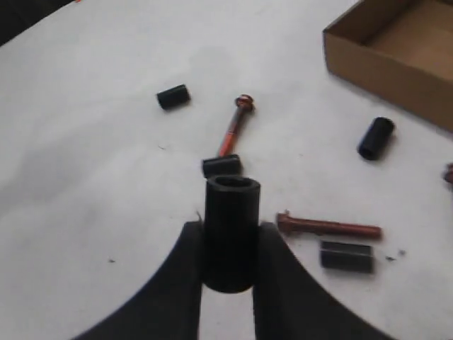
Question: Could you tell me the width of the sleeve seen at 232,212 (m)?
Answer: approximately 0.016 m

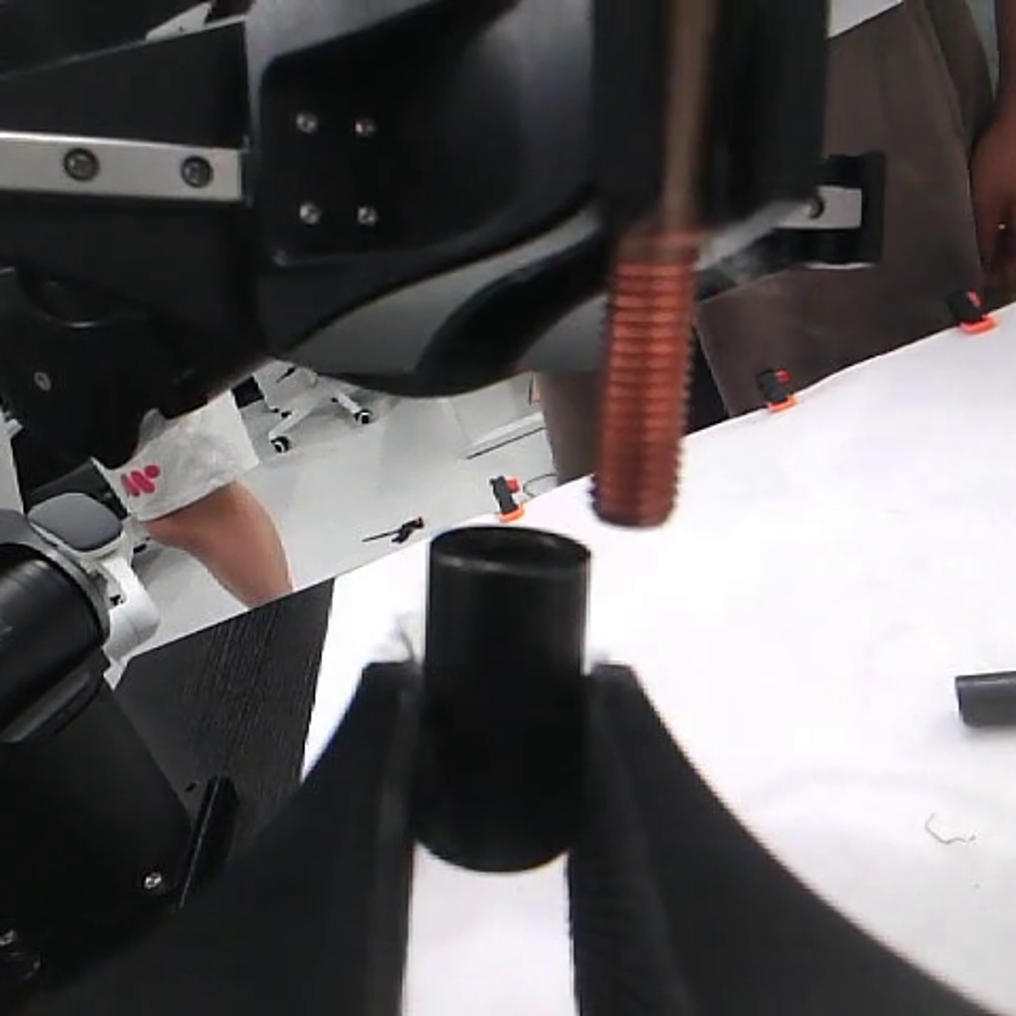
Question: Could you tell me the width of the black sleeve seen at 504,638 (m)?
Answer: approximately 0.017 m

